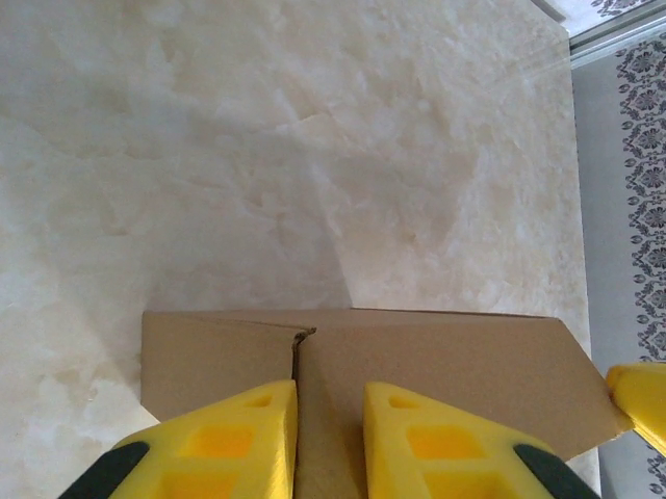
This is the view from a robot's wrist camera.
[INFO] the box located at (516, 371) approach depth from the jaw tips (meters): 0.041
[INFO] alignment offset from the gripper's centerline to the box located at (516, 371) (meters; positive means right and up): 0.066, -0.028
